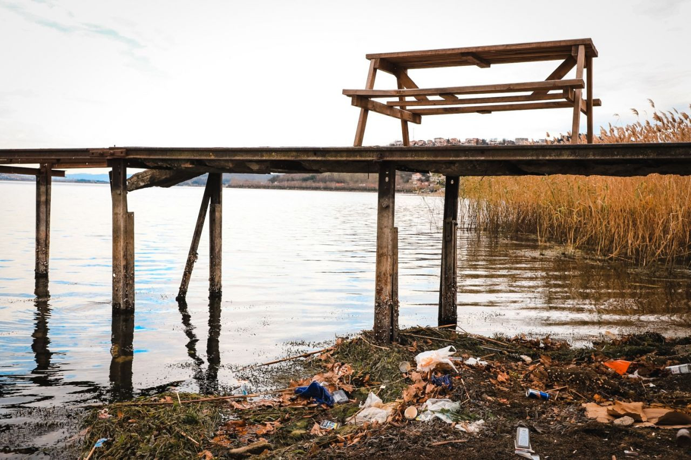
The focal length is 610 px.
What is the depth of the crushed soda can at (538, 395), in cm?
508.2
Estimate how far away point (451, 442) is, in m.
4.129
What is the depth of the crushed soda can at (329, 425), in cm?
492.0
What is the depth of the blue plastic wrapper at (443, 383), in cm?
532.0
